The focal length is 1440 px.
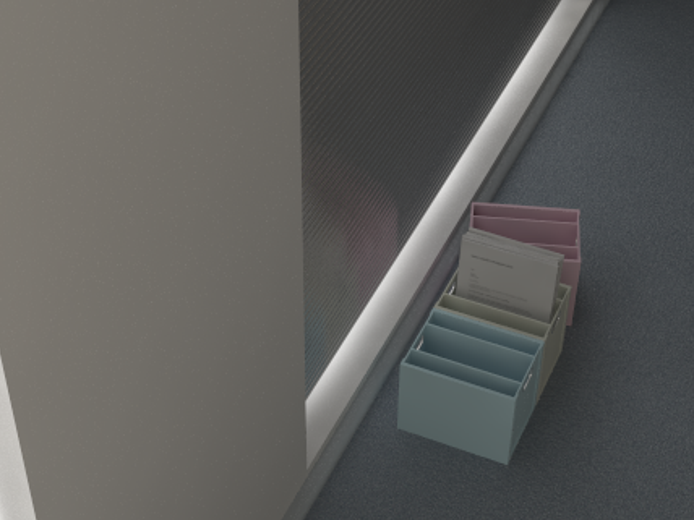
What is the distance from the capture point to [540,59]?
13.2 ft

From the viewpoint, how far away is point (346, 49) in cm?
262

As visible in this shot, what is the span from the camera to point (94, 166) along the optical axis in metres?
1.73

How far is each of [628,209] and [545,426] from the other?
0.78 meters

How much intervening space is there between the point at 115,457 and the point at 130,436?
0.13ft

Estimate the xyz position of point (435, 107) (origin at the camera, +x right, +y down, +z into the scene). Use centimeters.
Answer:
(20, -35, 327)

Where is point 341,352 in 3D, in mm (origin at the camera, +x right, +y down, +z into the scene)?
(-13, 202, 3139)

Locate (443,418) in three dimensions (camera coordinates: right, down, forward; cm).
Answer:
(20, 33, 296)

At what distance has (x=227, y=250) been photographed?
7.17ft

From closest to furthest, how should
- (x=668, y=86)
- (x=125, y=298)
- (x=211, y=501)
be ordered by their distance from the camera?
(x=125, y=298)
(x=211, y=501)
(x=668, y=86)

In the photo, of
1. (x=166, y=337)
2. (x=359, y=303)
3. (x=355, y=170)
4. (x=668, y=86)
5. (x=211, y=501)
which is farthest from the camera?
(x=668, y=86)

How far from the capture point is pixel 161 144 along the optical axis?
1.88 m

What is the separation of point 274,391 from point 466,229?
107 cm

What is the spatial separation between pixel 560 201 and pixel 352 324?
0.77 meters

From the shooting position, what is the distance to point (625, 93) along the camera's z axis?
157 inches

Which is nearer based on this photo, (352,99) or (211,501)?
(211,501)

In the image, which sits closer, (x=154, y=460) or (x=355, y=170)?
(x=154, y=460)

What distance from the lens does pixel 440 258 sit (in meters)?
3.41

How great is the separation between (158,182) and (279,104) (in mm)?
376

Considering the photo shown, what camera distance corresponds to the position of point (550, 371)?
3158 millimetres

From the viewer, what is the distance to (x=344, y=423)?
9.89 feet

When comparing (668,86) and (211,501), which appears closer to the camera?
(211,501)

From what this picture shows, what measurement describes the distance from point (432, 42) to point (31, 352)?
63.8 inches
